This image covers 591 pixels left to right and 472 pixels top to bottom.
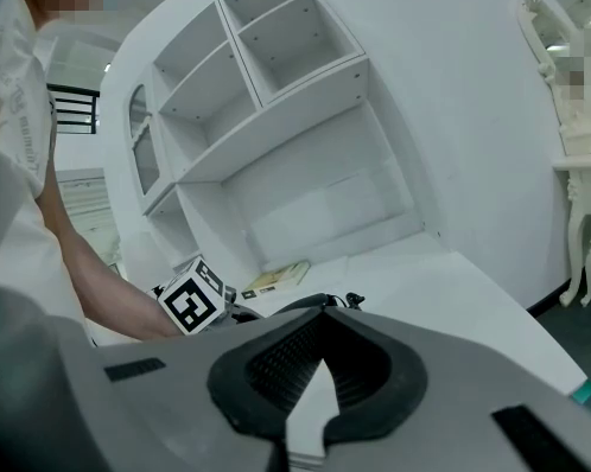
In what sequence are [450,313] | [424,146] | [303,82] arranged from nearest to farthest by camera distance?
1. [450,313]
2. [424,146]
3. [303,82]

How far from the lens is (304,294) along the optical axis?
52.2 centimetres

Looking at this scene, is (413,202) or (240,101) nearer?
(413,202)

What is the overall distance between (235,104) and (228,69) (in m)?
0.172

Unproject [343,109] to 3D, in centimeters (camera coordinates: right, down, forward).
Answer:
(15.1, -42.8, 50.4)

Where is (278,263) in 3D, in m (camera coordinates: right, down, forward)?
(-0.074, 0.118, 0.773)

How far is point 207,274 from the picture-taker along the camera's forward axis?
24.9 centimetres

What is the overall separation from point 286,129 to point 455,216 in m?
0.544

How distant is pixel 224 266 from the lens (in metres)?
0.664

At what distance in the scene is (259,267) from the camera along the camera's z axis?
0.814m

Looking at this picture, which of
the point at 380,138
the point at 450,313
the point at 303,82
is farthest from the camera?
the point at 380,138

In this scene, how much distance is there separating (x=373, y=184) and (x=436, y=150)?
284 millimetres

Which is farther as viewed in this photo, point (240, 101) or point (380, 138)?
point (240, 101)

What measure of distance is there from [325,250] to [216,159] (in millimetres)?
499

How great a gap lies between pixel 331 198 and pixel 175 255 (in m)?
0.705

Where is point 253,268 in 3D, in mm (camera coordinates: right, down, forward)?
(-182, 141, 783)

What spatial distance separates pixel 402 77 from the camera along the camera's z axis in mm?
247

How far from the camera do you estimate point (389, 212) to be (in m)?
0.564

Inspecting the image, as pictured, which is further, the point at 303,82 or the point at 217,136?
the point at 217,136

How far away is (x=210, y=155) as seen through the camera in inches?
20.04

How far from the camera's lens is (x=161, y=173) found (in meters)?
0.570

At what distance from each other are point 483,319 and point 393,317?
0.145 meters

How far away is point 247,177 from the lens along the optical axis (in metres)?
0.722
